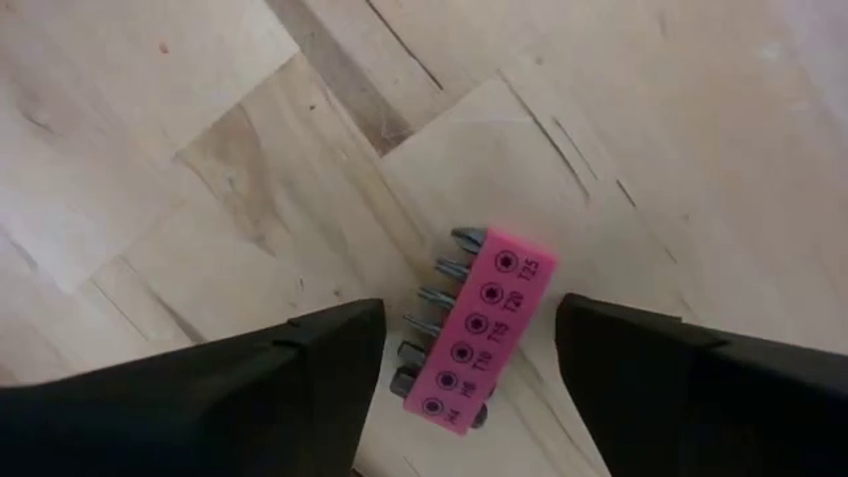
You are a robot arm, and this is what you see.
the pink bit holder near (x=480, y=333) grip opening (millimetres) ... 16
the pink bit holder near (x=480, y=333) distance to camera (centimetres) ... 9
